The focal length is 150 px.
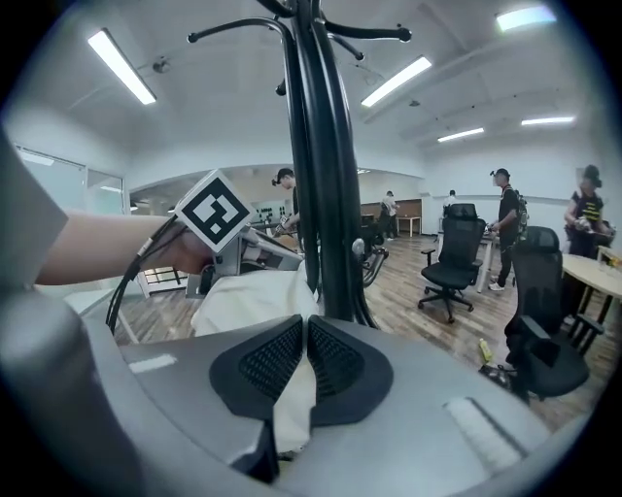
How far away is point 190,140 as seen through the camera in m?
1.812

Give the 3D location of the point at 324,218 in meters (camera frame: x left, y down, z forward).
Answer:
(-0.012, -0.020, 0.115)

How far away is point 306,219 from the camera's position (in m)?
0.121

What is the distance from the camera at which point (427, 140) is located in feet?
9.958

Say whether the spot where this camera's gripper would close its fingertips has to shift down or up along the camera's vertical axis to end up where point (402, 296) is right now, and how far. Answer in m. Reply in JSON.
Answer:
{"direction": "down", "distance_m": 0.619}

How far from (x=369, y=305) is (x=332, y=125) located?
1848 millimetres

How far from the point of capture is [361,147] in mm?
2968

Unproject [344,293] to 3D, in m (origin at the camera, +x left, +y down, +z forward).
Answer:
(-0.031, 0.043, 0.121)

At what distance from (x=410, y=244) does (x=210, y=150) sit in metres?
5.294

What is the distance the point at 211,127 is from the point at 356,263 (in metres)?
3.200

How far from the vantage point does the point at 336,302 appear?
4.88 inches

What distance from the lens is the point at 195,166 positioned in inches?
78.70

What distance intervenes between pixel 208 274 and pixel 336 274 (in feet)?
0.519

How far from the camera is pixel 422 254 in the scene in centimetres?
288.8

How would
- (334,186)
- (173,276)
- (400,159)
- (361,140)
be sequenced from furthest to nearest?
(400,159)
(361,140)
(173,276)
(334,186)

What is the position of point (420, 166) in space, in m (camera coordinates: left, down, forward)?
(-3.510, -2.437, 3.637)

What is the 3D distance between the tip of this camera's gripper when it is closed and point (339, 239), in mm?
65

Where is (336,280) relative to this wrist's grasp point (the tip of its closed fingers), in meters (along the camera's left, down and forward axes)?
(-0.031, -0.022, 0.014)

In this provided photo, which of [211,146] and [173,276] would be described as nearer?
[211,146]

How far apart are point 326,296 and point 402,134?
4.968 m

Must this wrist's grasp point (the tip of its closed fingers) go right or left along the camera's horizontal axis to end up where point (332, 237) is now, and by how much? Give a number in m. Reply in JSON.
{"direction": "right", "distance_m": 0.026}

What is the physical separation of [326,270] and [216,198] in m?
0.128

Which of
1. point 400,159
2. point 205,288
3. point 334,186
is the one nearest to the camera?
point 334,186

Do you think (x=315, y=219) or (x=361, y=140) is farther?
(x=361, y=140)

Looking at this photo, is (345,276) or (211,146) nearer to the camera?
(345,276)

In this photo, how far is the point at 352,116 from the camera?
8.737 feet

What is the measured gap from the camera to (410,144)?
3325mm
